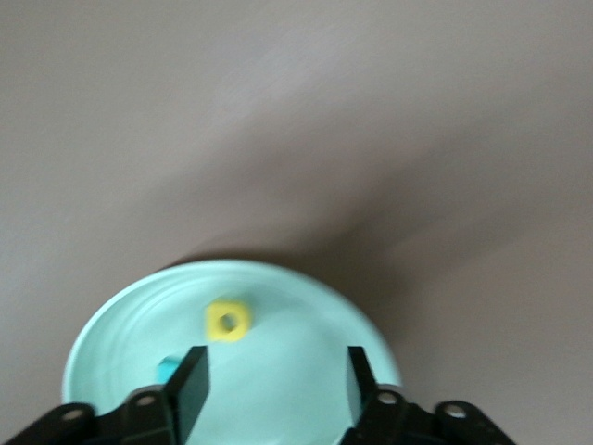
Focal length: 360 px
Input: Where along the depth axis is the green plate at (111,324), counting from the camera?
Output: 20.5 cm
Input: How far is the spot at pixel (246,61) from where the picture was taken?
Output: 18.4 cm
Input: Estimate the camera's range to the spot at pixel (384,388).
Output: 11.6 cm
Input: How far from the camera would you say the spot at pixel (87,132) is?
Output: 19.4 cm
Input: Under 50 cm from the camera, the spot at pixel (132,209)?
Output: yes
